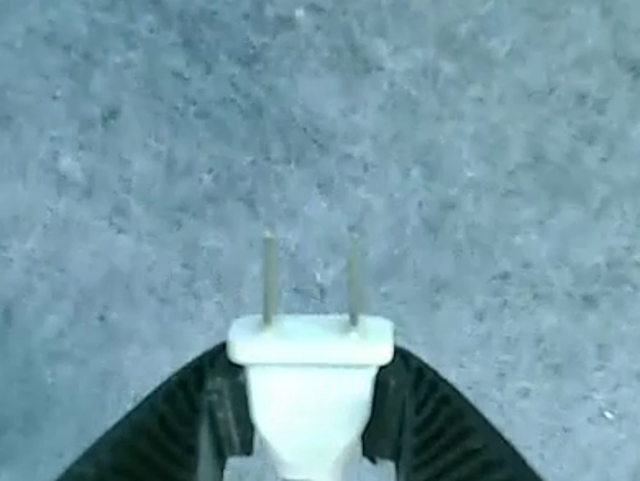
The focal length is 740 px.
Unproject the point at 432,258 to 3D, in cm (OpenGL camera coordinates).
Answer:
(2.7, -0.4, -17.4)

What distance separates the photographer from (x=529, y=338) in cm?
18.2

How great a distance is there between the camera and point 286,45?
0.516ft

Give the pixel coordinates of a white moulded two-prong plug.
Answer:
(309, 348)

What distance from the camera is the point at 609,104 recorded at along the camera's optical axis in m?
0.16

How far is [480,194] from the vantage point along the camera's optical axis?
16.9 centimetres

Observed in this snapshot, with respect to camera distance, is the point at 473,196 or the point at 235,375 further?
the point at 473,196

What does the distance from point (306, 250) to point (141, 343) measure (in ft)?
0.15

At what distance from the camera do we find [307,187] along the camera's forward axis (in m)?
0.17

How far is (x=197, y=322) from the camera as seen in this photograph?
6.97 inches

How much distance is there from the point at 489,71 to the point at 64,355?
0.388ft

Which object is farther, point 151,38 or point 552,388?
point 552,388

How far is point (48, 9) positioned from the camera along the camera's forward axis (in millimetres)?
153

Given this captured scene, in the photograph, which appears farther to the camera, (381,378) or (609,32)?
(609,32)

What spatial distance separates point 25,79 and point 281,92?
54mm

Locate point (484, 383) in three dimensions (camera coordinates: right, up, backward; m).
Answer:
(0.042, -0.036, -0.186)

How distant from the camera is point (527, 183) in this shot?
6.65 inches

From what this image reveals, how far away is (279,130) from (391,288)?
4.6cm
